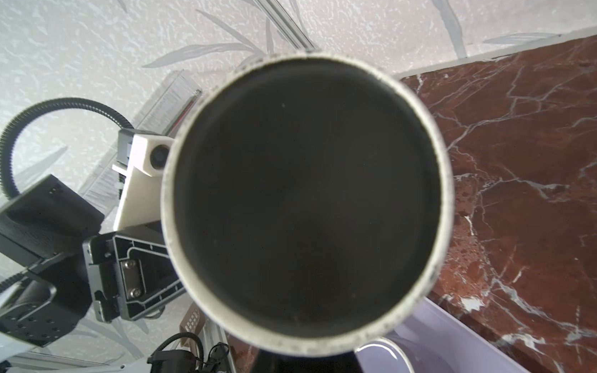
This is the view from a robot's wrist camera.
Seen from the camera, the spot at pixel column 515, row 211 lies at a depth of 28 centimetres.
The photo places the spot at pixel column 511, row 287 at a depth of 25 centimetres.
Between the spot at pixel column 470, row 106 and the spot at pixel column 52, row 47, the lens is nearest to the spot at pixel column 470, row 106.
The straight-line distance between the spot at pixel column 511, row 287 and the spot at pixel column 52, row 47 is 86 centimetres.
The photo places the spot at pixel column 523, row 310 at a depth of 23 centimetres.
The segment joining the spot at pixel column 515, row 211 and the spot at pixel column 470, row 106 has a length of 19 centimetres.
As far as I can tell, the spot at pixel column 431, row 38 is 50 centimetres from the camera.
